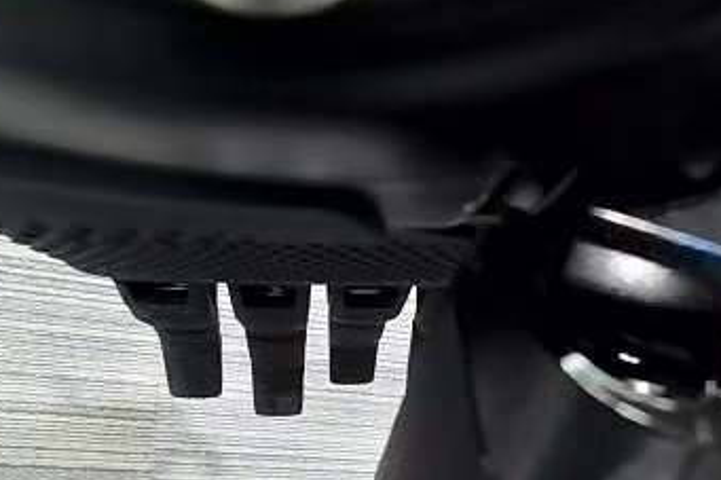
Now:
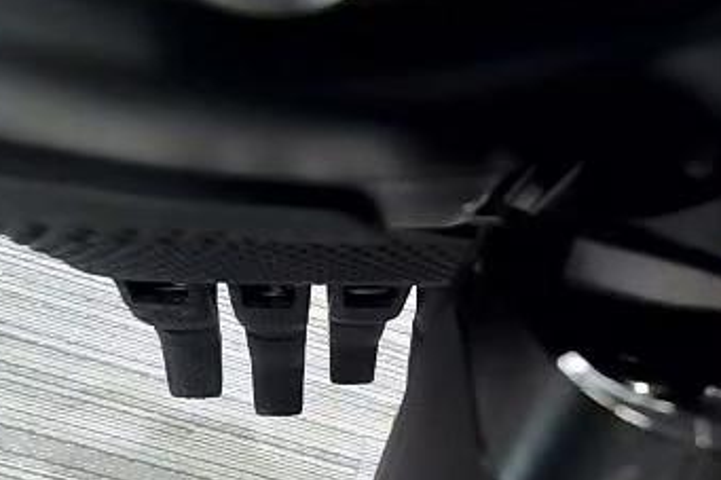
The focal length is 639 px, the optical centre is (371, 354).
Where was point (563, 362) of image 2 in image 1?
moved
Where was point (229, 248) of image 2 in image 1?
on the gripper
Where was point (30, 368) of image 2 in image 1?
out of view
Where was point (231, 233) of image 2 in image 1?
on the gripper
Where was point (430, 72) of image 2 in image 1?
on the gripper
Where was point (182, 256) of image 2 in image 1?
on the gripper
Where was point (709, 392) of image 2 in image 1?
on the gripper
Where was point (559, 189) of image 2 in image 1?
on the gripper
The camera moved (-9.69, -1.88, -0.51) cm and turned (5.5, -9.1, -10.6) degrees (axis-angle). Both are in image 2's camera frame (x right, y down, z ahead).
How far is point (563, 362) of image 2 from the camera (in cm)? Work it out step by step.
Same point in image 1: it moved, so can't triangulate
Depth by eye ≈ 6.8 cm
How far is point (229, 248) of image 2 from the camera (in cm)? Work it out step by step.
Same point in image 1: it moves with the camera, so can't triangulate
Depth by eye ≈ 8.0 cm
